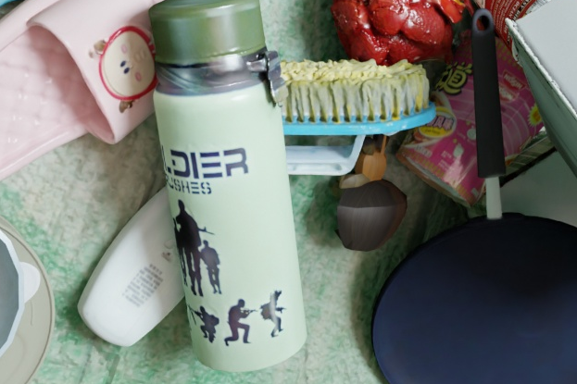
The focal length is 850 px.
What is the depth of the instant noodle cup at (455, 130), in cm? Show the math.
Edge pixels: (508, 48), (431, 186)
Actual span ≈ 11.9 cm
Span in the image = √((508 - 431)² + (186 - 48)²) = 158 px
Depth = focal length × actual span / span in the image = 850 × 11.9 / 158 = 64.0 cm
